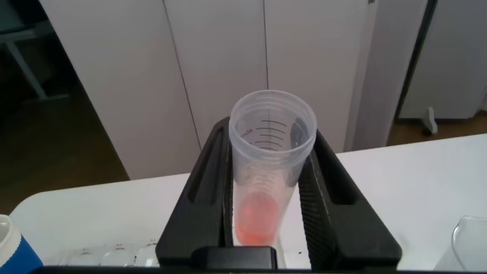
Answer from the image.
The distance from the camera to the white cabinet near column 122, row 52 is 94.1 cm.
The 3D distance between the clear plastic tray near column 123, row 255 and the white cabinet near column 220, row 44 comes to 97.5 cm.
